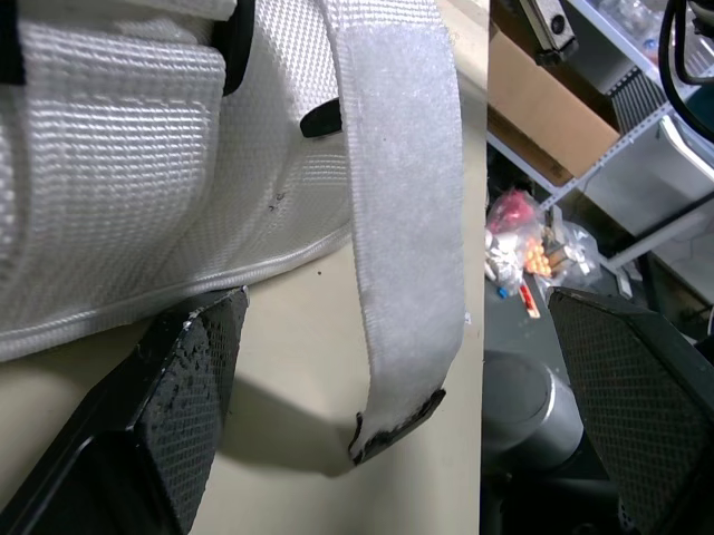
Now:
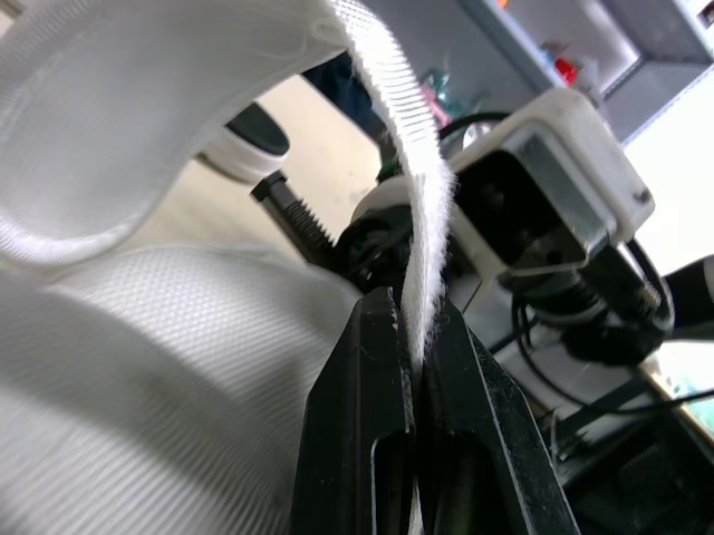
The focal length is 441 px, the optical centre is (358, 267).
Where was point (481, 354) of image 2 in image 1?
on the gripper
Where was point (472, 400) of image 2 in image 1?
on the gripper
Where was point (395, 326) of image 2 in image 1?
on the gripper
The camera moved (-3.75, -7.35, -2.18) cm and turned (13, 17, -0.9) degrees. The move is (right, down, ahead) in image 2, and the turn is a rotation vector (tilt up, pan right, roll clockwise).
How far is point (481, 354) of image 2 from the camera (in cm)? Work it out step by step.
In image 1: it moves with the camera, so can't triangulate
Estimated depth: about 6.9 cm
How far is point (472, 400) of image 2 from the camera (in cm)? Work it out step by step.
In image 1: it moves with the camera, so can't triangulate
Estimated depth: about 6.1 cm
